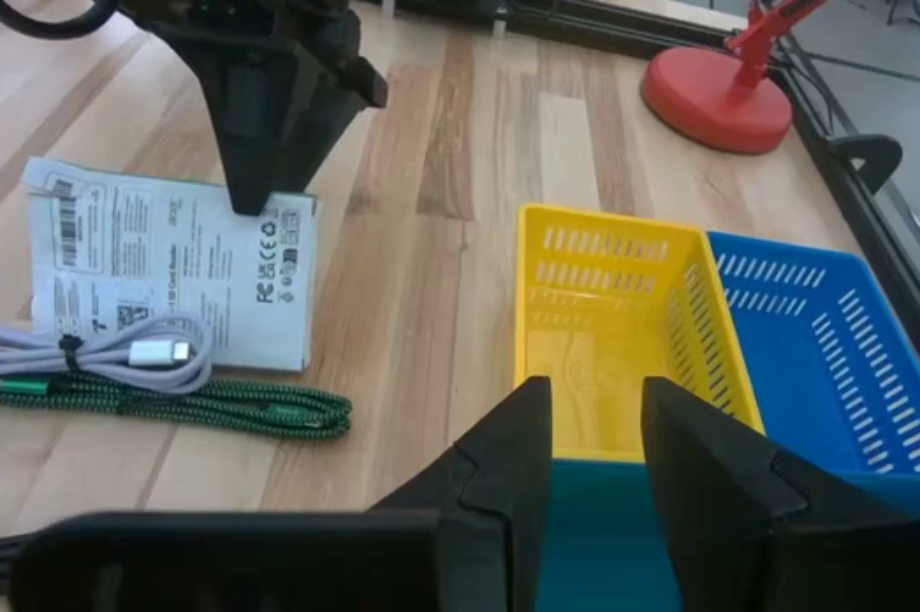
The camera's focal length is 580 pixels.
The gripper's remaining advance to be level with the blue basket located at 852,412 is 20 centimeters.
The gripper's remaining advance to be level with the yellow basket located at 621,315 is 24 centimeters.
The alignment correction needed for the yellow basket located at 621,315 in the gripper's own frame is 4 centimeters to the right and 8 centimeters down.
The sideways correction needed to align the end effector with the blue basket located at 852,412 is 17 centimeters to the right.
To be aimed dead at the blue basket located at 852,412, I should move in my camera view down.
